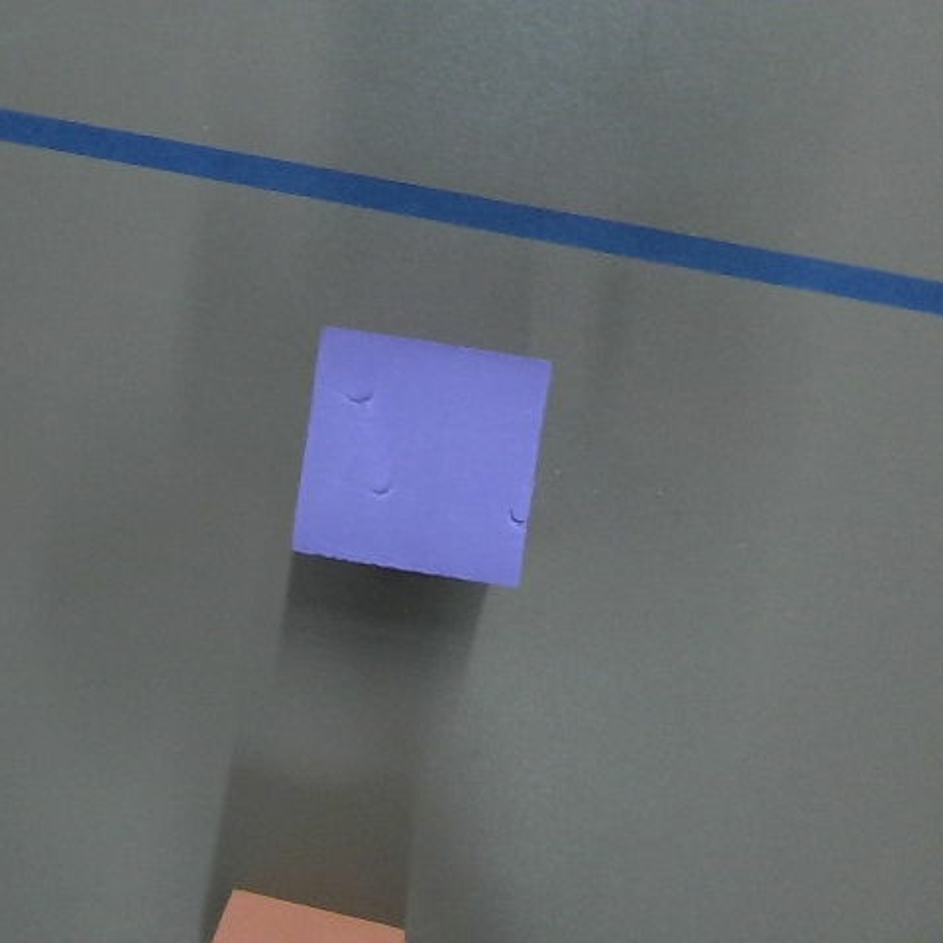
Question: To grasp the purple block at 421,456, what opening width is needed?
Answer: Approx. 2.4 inches

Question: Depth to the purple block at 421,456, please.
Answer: Approx. 9.4 inches

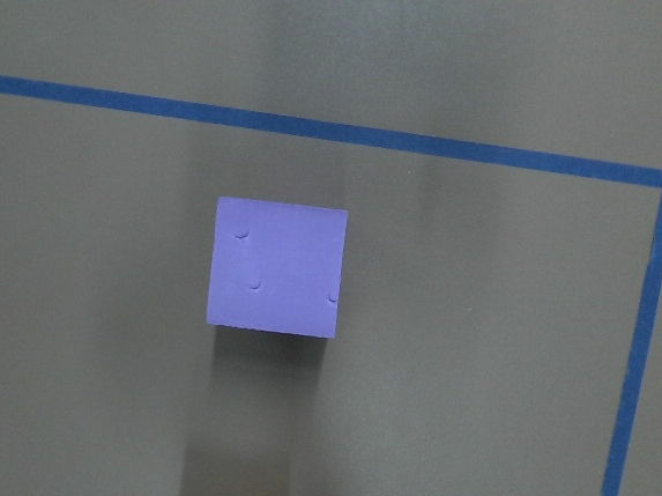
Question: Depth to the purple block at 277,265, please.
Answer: Approx. 9.8 inches

